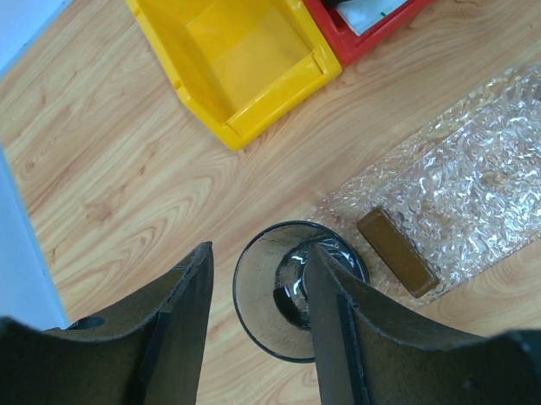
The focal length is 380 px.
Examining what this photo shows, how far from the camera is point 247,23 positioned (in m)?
0.383

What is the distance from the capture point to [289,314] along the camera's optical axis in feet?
0.876

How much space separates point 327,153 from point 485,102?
0.427 ft

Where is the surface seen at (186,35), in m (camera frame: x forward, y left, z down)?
(0.395, 0.089, -0.177)

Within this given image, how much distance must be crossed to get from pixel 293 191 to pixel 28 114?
387 mm

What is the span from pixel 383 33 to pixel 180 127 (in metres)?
0.218

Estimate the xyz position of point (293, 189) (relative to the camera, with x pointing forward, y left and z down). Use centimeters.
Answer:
(34.8, -2.1, -1.2)

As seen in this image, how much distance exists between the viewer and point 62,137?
462 millimetres

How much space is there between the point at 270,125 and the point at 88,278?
269 millimetres

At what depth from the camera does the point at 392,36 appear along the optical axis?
1.085ft

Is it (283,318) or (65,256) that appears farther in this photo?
(65,256)

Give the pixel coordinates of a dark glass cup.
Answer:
(261,290)

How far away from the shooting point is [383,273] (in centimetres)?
31.0

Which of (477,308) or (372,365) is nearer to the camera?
(372,365)

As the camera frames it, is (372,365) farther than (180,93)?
No

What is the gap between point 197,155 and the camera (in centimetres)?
38.9

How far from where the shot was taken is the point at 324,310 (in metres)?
0.107

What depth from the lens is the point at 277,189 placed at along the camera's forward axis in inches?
13.91
